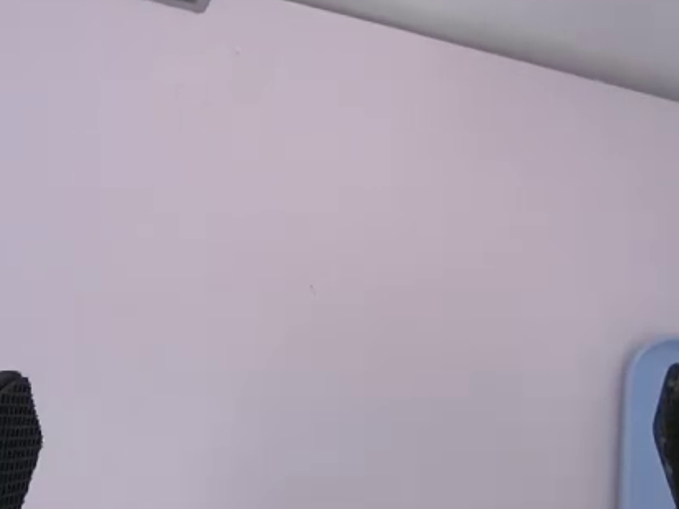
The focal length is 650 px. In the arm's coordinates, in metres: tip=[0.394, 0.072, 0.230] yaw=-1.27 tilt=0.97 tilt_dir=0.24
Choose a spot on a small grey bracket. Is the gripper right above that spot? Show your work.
Small grey bracket: at (175, 0)
Where the gripper would land: (302, 493)
Gap right in the image ≈ -0.100 m
Gap up in the image ≈ 0.322 m
Image right, in the arm's axes = (cos(yaw), sin(yaw)) = (cos(-1.27), sin(-1.27)) = (0.296, -0.955)
Image up, in the arm's axes = (-sin(yaw), cos(yaw)) = (0.955, 0.296)
Move = gap right · image right + gap up · image up = -0.100 · (0.296, -0.955) + 0.322 · (0.955, 0.296) = (0.278, 0.191) m
Goal = tip + move = (0.394, 0.072) + (0.278, 0.191) = (0.672, 0.263) m
Distance to move = √(0.278² + 0.191²) = 0.337 m
Lined up (within 0.02 m)? 0.337 ≥ 0.02, so no
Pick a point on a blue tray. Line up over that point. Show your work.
Blue tray: at (646, 475)
Where the gripper would land: (302, 493)
Gap right in the image ≈ 0.185 m
Gap up in the image ≈ 0.008 m
Image right, in the arm's axes = (cos(yaw), sin(yaw)) = (cos(-1.27), sin(-1.27)) = (0.296, -0.955)
Image up, in the arm's axes = (-sin(yaw), cos(yaw)) = (0.955, 0.296)
Move = gap right · image right + gap up · image up = 0.185 · (0.296, -0.955) + 0.008 · (0.955, 0.296) = (0.062, -0.174) m
Goal = tip + move = (0.394, 0.072) + (0.062, -0.174) = (0.456, -0.102) m
Distance to move = √(0.062² + (-0.174)²) = 0.185 m
Lined up before the move (within 0.02 m)? 0.185 ≥ 0.02, so no
